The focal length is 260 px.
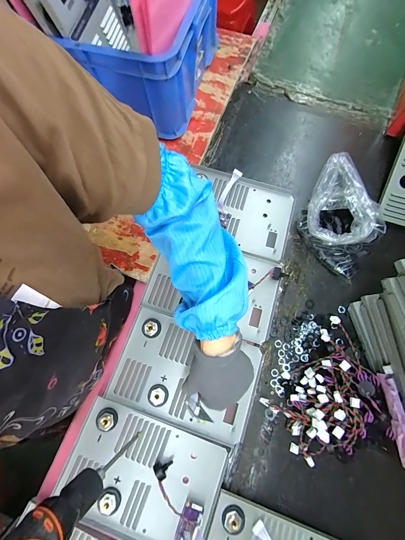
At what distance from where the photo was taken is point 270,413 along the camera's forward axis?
483mm

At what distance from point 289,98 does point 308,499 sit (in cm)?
93.1

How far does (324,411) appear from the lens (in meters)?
0.422

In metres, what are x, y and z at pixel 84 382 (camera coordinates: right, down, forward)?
(-0.155, 0.147, 0.334)

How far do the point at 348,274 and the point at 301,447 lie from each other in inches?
13.62

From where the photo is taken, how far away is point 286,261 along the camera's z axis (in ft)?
1.877

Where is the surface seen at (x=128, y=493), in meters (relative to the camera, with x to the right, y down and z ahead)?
(-0.129, 0.392, 0.447)

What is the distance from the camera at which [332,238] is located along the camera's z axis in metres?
0.511

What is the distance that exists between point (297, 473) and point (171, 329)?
345 millimetres

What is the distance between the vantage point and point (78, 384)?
0.317 m

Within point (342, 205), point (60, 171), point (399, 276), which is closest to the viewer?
point (60, 171)

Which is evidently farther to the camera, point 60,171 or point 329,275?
point 329,275

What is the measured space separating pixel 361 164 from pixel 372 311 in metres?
0.391

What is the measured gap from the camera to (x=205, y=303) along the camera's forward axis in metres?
0.299

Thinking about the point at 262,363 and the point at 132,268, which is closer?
the point at 262,363

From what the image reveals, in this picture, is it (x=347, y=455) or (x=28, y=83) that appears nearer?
(x=28, y=83)

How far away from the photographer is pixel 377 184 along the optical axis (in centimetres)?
60.4

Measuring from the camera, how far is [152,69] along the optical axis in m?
0.497

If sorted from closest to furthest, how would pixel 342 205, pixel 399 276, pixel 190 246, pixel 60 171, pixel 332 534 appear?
pixel 60 171 → pixel 190 246 → pixel 399 276 → pixel 332 534 → pixel 342 205

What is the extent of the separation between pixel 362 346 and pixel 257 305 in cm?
21.6

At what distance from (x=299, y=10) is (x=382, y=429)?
118.7 centimetres

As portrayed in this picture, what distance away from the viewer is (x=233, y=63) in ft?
2.461

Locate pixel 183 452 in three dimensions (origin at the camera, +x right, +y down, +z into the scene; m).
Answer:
(-0.035, 0.334, 0.466)
